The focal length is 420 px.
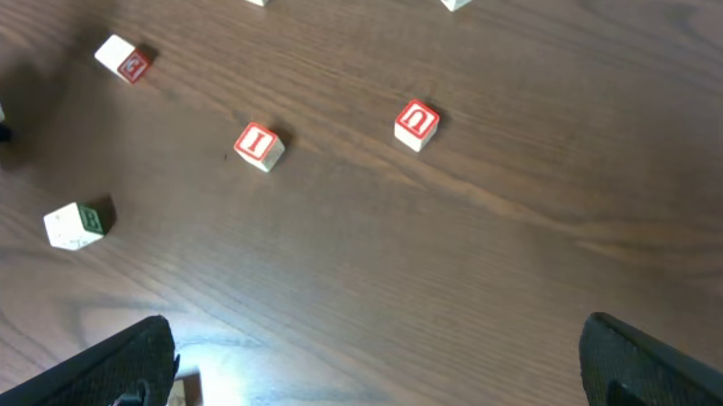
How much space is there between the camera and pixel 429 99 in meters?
0.41

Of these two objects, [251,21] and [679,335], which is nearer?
[679,335]

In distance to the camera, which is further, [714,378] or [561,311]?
[561,311]

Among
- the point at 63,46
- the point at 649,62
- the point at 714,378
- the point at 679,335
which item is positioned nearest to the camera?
the point at 714,378

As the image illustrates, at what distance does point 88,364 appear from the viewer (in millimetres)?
75

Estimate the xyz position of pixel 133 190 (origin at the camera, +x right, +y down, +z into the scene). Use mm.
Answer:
(-222, -12, 408)

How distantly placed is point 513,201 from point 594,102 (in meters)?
0.13

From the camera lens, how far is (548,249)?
36.9cm

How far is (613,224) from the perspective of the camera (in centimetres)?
37.1

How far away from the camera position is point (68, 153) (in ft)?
1.38

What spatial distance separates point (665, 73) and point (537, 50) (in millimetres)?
128

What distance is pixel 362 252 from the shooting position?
0.38 metres

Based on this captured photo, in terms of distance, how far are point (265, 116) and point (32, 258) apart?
0.26 m

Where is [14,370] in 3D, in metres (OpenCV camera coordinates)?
(-0.304, 0.147, 0.373)

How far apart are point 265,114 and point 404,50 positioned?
157mm

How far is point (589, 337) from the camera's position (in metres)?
0.09

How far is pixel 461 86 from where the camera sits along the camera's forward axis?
1.359ft

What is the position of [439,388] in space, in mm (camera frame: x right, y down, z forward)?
(65, 154, 347)

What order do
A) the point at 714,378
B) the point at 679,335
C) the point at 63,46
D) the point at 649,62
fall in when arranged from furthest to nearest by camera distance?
1. the point at 63,46
2. the point at 649,62
3. the point at 679,335
4. the point at 714,378

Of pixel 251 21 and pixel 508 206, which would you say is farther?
pixel 251 21

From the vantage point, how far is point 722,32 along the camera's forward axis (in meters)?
0.41

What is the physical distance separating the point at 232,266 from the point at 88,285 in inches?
5.32

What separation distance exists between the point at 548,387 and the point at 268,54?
40.9 centimetres
